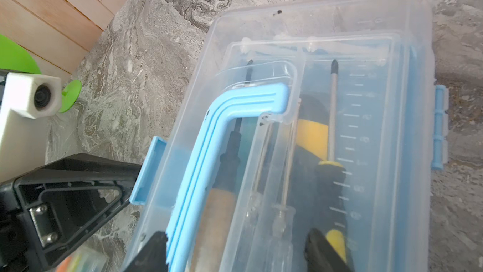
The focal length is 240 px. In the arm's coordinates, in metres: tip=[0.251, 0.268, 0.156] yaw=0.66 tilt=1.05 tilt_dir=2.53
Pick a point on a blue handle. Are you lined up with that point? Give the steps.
Blue handle: at (247, 101)
Spot straight below the gripper: (309, 245)
Gap right in the picture ≈ 0.002 m
Gap up in the picture ≈ 0.069 m
Picture right, in the arm's axes = (cos(yaw), sin(yaw)) = (cos(0.66), sin(0.66)) = (0.790, 0.613)
Picture up, in the arm's axes = (-sin(yaw), cos(yaw)) = (-0.613, 0.790)
Move = gap right × picture right + gap up × picture up = 0.002 × (0.790, 0.613) + 0.069 × (-0.613, 0.790) = (-0.041, 0.056) m
New position = tip + move = (0.251, 0.268) + (-0.041, 0.056) = (0.210, 0.324) m
Length of the move = √((-0.041)² + 0.056²) = 0.069 m
Lined up (within 0.02 m)? 0.069 ≥ 0.02, so no
